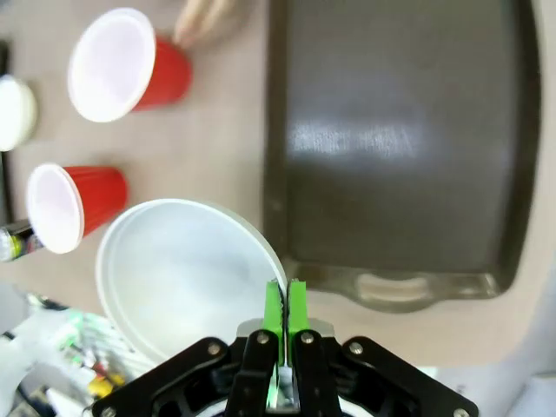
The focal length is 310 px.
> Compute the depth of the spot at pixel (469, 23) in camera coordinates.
About 9.4 in.
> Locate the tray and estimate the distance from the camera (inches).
(400, 130), 11.3 in
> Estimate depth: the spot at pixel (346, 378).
4.2 in from the camera.
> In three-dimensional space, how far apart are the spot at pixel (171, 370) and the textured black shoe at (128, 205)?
There isn't a textured black shoe in this view.
